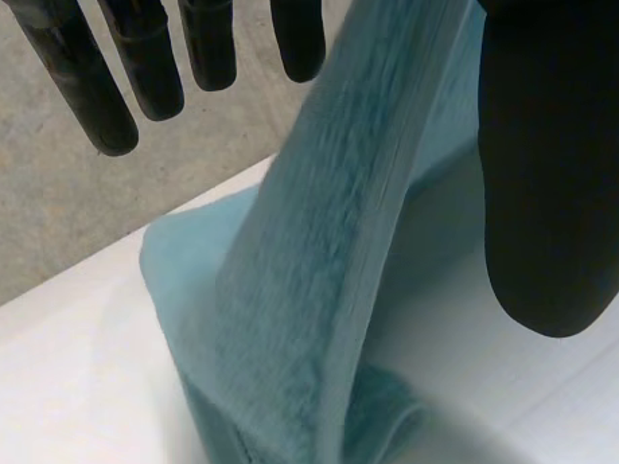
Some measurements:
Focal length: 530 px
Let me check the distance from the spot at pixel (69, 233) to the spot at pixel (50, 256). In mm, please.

around 34 mm

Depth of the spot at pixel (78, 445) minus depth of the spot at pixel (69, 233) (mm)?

around -361 mm

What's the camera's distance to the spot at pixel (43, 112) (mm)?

around 573 mm

